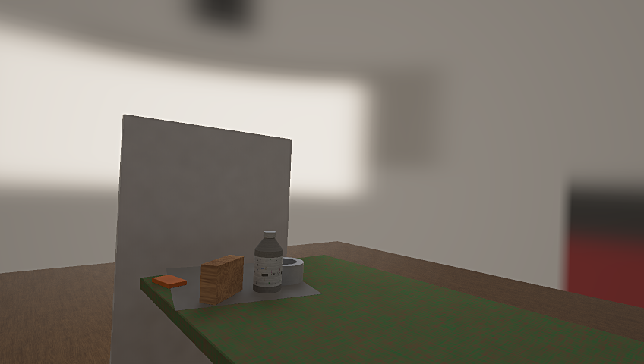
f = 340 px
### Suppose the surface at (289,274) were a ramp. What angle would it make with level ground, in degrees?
90 degrees

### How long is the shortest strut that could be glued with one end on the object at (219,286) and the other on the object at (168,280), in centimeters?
10.3 centimeters

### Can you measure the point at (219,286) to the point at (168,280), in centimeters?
19.4 centimeters

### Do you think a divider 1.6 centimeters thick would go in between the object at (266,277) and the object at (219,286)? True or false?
True

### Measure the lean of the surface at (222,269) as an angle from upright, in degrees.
1 degree

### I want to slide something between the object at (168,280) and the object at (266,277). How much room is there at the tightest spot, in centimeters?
16.2 centimeters

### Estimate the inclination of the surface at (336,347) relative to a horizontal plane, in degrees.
0 degrees

